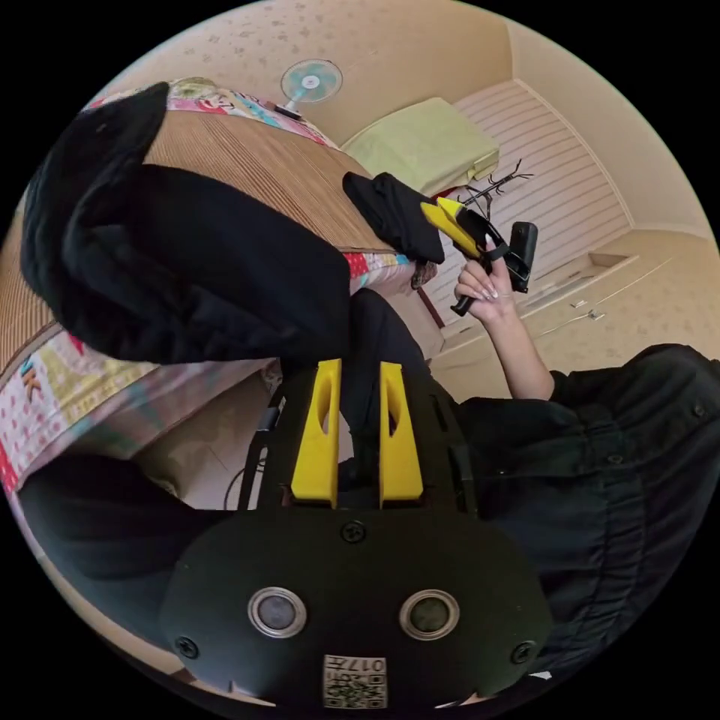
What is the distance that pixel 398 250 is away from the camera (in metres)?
0.66

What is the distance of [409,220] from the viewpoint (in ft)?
1.94

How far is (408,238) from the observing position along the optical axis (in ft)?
1.97

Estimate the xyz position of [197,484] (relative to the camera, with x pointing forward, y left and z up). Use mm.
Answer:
(529, 567, -397)

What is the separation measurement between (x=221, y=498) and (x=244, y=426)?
287 mm

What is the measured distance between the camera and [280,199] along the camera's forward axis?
0.32m

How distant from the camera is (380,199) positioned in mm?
589

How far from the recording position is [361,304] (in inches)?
17.10

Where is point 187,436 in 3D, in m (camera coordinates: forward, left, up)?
(0.563, 0.606, -0.237)

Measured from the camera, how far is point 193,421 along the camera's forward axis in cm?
59.3

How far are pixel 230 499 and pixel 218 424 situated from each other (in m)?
0.28

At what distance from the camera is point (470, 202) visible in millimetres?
1497

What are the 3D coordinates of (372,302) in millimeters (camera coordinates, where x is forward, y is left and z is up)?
(444, -21, 141)

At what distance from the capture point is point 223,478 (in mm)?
603

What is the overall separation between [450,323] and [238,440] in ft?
8.14
